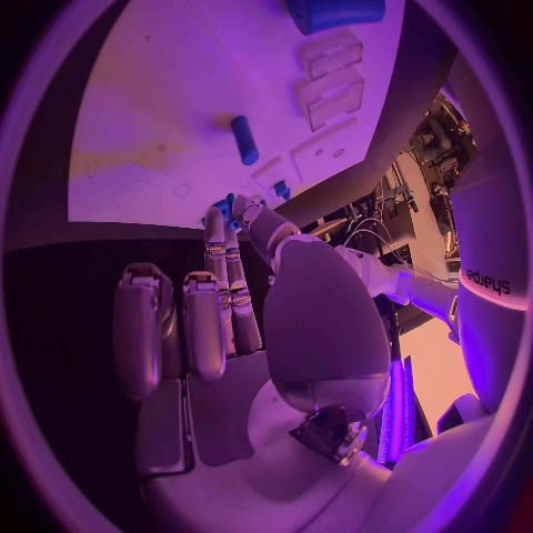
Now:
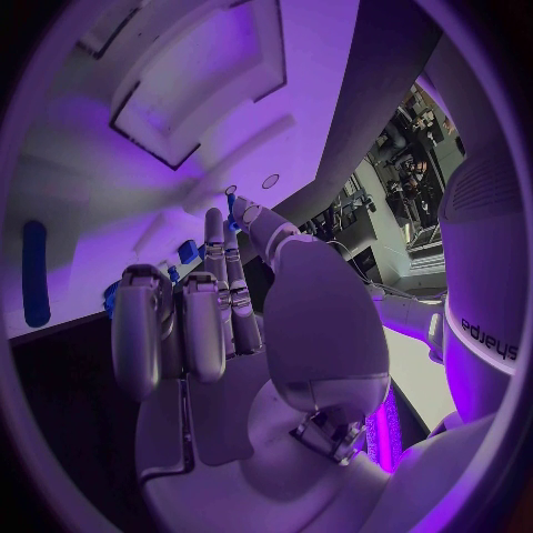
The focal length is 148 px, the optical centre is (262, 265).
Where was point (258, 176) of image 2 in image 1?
[333, 147]
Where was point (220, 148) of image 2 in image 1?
[322, 127]
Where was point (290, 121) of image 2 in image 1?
[356, 120]
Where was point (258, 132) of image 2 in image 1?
[339, 123]
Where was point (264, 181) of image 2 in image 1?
[335, 152]
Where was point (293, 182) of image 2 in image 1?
[350, 158]
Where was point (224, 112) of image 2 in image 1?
[335, 114]
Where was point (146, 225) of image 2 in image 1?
[268, 159]
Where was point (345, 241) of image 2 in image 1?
[384, 234]
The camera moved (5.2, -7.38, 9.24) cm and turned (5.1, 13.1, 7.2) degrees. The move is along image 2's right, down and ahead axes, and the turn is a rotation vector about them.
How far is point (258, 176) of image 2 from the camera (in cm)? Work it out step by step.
Same point in image 1: (333, 147)
Lens distortion: too large to triangulate
Estimated depth ≈ 13.6 cm
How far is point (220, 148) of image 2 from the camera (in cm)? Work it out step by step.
Same point in image 1: (322, 127)
Lens distortion: too large to triangulate
Estimated depth ≈ 8.9 cm
